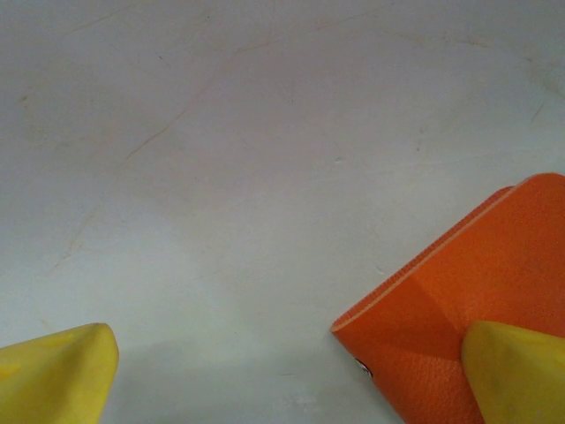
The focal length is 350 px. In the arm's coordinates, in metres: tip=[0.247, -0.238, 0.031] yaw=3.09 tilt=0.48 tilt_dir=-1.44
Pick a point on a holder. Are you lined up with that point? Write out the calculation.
Holder: at (477, 275)
Going straight down, the gripper lands at: (293, 322)
Gap right in the image ≈ 0.051 m
Gap up in the image ≈ 0.017 m
Image right, in the arm's axes = (cos(yaw), sin(yaw)) = (cos(3.09), sin(3.09)) = (-0.999, 0.052)
Image up, in the arm's axes = (-sin(yaw), cos(yaw)) = (-0.052, -0.999)
Move = gap right * image right + gap up * image up = 0.051 * (-0.999, 0.052) + 0.017 * (-0.052, -0.999) = (-0.052, -0.014) m
Goal = tip + move = (0.247, -0.238) + (-0.052, -0.014) = (0.195, -0.252) m
Length of the move = sqrt((-0.052)^2 + (-0.014)^2) = 0.054 m
Lined up (within 0.02 m)? 0.054 >= 0.02, so no
